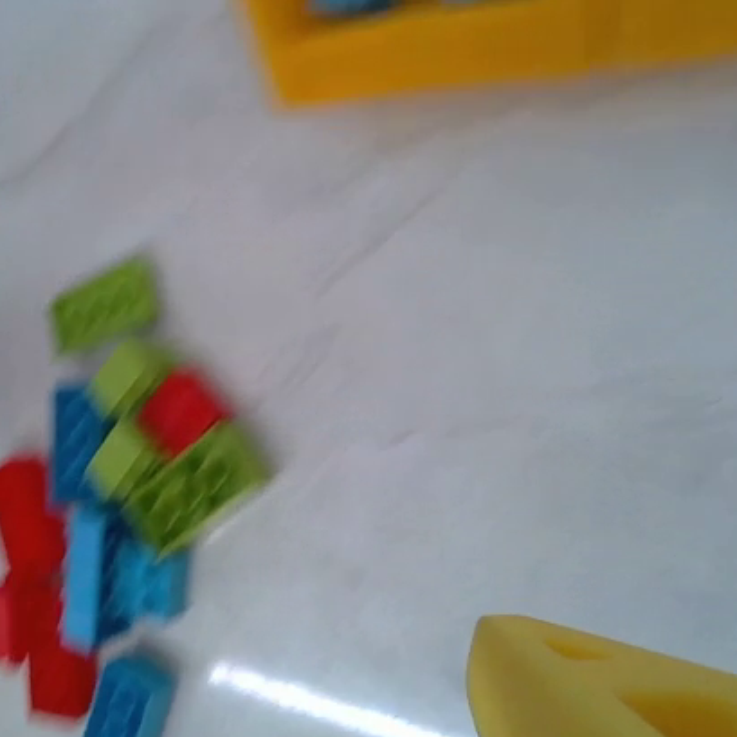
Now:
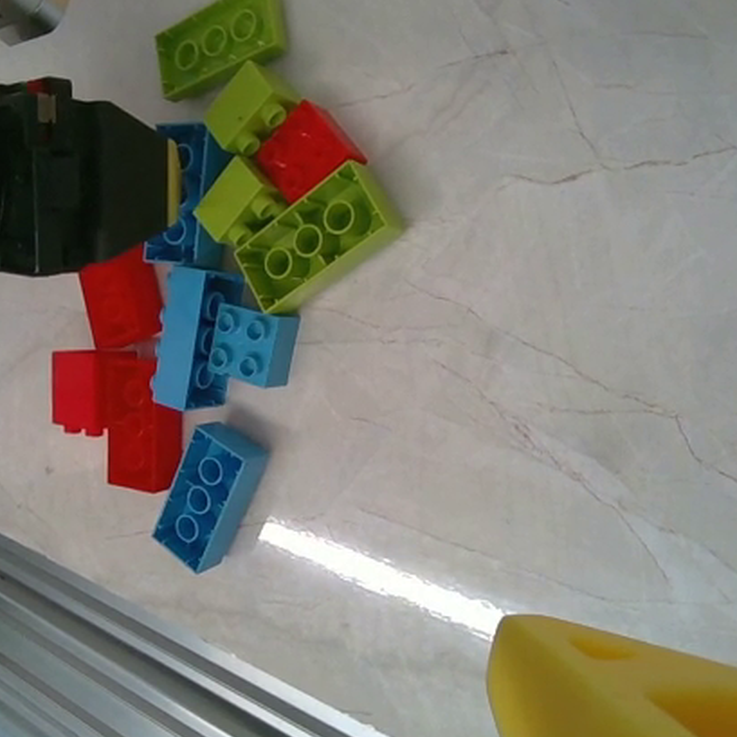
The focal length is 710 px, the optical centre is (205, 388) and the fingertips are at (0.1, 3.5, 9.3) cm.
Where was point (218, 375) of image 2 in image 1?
[124, 608]
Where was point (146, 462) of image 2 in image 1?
[65, 692]
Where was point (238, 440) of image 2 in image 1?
[145, 673]
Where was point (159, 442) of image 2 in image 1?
[74, 674]
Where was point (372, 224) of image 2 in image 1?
[242, 478]
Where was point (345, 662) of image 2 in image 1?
out of view
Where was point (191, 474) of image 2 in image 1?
[106, 706]
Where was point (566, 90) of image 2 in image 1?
[386, 366]
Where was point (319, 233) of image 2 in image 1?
[198, 487]
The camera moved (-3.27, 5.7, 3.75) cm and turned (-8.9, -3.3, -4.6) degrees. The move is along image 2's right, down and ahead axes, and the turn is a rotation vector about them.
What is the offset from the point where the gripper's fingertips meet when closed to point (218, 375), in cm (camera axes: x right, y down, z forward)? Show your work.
In image 1: (124, 608)
Lens distortion: small
With the camera's turn undone = (124, 608) rotated by (8.9, 3.3, 4.6) degrees = (155, 486)
Shift in y = 486 - 375 = 111 px
Pixels from centre = 486 - 388 = 98 px
Depth = (focal length × move down - pixels from centre × move ahead) / shift = (710 × 5.7 - 98 × 3.75) / 111 = (4047 - 367.5) / 111 = 3679.5 / 111 = 33.1 cm
Right of the camera = (x - centre x) × depth / focal length = (218 - 205) × 33.1 / 710 = 0.6 cm
Down from the camera = (y - centre y) × depth / focal length = (375 - 388) × 33.1 / 710 = -0.6 cm
From the fingertips = (right, down, depth) - fingertips = (0.6, -0.6, 33.1) - (0.1, 3.5, 9.3) = (0.5, -4.1, 23.8) cm
Between the fingers? no
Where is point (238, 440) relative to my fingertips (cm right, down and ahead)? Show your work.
In image 1: (145, 673)
Lens distortion: small
With the camera's turn undone = (145, 673) rotated by (8.9, 3.3, 4.6) degrees = (171, 547)
Shift in y = 547 - 440 = 107 px
Pixels from centre = 547 - 388 = 159 px
Depth = (focal length × move down - pixels from centre × move ahead) / shift = (710 × 5.7 - 159 × 3.75) / 107 = (4047 - 596.25) / 107 = 3450.75 / 107 = 32.2 cm
Right of the camera = (x - centre x) × depth / focal length = (238 - 205) × 32.2 / 710 = 1.5 cm
Down from the camera = (y - centre y) × depth / focal length = (440 - 388) × 32.2 / 710 = 2.4 cm
From the fingertips = (right, down, depth) - fingertips = (1.5, 2.4, 32.2) - (0.1, 3.5, 9.3) = (1.4, -1.1, 22.9) cm
Between the fingers? no
